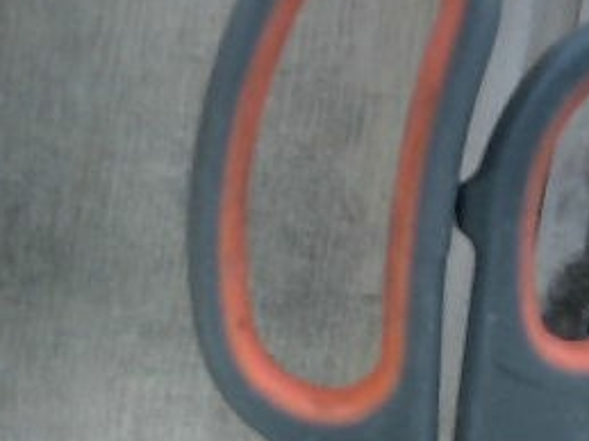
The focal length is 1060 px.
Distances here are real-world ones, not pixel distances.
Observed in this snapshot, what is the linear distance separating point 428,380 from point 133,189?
0.412 ft

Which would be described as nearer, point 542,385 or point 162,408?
point 542,385

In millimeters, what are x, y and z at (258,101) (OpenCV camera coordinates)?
(-5, -16, 144)

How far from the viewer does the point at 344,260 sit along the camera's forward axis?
9.89 inches

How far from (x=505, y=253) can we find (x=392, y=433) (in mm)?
28

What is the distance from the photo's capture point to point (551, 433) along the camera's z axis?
0.448 ft

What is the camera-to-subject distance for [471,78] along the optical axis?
0.450ft

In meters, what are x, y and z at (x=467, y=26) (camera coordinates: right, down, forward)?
(0.022, -0.025, 0.137)

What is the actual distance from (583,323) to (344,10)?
95mm

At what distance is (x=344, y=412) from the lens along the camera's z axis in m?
0.14

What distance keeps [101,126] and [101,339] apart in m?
0.05

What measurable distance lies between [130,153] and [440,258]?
124 millimetres

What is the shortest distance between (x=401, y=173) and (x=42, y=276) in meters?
0.13

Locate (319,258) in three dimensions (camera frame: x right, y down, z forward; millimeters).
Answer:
(6, 9, 251)

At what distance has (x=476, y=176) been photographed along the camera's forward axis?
13.8 cm

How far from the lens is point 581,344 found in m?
0.14

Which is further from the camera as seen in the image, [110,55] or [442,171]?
[110,55]

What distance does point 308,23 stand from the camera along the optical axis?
0.25 metres

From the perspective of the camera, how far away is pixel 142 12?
24.3 cm

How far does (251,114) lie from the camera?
0.470 ft
